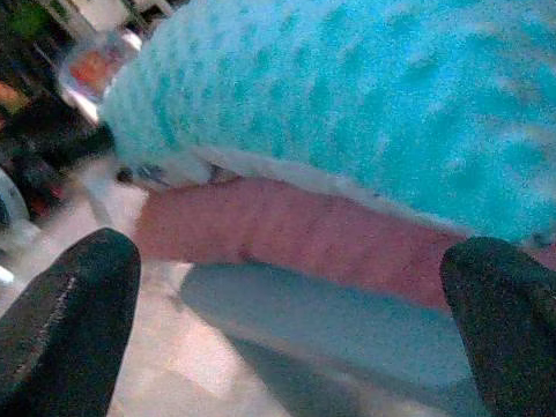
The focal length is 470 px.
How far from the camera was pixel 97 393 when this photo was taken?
7.5cm

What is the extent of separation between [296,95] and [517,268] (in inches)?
4.54

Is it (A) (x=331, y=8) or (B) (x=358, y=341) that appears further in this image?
(B) (x=358, y=341)

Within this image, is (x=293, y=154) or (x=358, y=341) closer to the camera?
(x=293, y=154)

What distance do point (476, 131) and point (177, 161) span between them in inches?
7.86

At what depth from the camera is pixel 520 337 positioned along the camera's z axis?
0.077m

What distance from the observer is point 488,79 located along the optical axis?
0.132m

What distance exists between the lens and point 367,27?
0.508ft

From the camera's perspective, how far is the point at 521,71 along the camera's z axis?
5.28 inches

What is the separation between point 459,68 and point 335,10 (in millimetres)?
53

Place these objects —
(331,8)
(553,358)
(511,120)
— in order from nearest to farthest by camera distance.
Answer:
(553,358), (511,120), (331,8)

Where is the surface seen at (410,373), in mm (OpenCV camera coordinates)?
(66, 82, 236)

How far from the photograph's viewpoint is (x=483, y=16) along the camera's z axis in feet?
0.453

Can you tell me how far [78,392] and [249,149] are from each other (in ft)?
0.530

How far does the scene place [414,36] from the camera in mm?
144

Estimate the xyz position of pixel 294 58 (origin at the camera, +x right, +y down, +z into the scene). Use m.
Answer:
(0.006, -0.056, 0.178)

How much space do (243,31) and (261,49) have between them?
0.064 feet

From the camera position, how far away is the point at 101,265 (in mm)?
79

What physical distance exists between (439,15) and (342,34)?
3.2 cm

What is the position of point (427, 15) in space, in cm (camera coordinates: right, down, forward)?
(4.4, -5.7, 14.3)

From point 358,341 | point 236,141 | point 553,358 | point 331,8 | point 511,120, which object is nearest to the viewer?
point 553,358

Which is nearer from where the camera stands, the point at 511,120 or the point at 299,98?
the point at 511,120

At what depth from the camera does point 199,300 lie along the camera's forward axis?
1.220 ft
